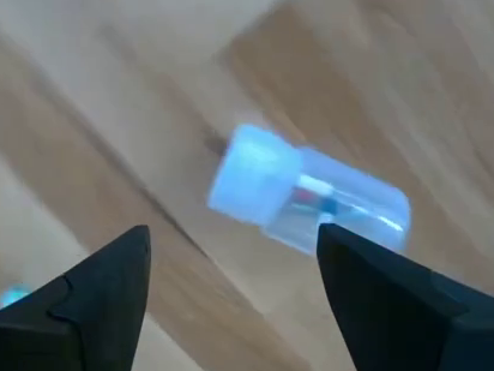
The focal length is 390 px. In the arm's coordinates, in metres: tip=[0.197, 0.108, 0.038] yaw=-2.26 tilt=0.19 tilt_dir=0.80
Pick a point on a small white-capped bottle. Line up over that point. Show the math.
Small white-capped bottle: at (297, 197)
Spot straight below the gripper: (253, 177)
Offset right in the image ≈ 0.018 m
Offset up in the image ≈ -0.001 m
Image right, in the arm's axes = (cos(yaw), sin(yaw)) = (cos(-2.26), sin(-2.26)) = (-0.636, -0.772)
Image up, in the arm's axes = (-sin(yaw), cos(yaw)) = (0.772, -0.636)
Move = offset right × image right + offset up × image up = 0.018 × (-0.636, -0.772) + (-0.001) × (0.772, -0.636) = (-0.012, -0.013) m
New position = tip + move = (0.197, 0.108) + (-0.012, -0.013) = (0.185, 0.095) m
Length of the move = √((-0.012)² + (-0.013)²) = 0.018 m
Already lined up (within 0.02 m)? 0.018 < 0.02, so yes
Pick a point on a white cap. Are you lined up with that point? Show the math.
White cap: at (252, 153)
Spot straight below the gripper: (253, 177)
Offset right in the image ≈ 0.000 m
Offset up in the image ≈ 0.014 m
Image right, in the arm's axes = (cos(yaw), sin(yaw)) = (cos(-2.26), sin(-2.26)) = (-0.636, -0.772)
Image up, in the arm's axes = (-sin(yaw), cos(yaw)) = (0.772, -0.636)
Move = offset right × image right + offset up × image up = 0.000 × (-0.636, -0.772) + 0.014 × (0.772, -0.636) = (0.011, -0.009) m
New position = tip + move = (0.197, 0.108) + (0.011, -0.009) = (0.208, 0.099) m
Length of the move = √(0.011² + (-0.009)²) = 0.014 m
Lined up (within 0.02 m)? 0.014 < 0.02, so yes
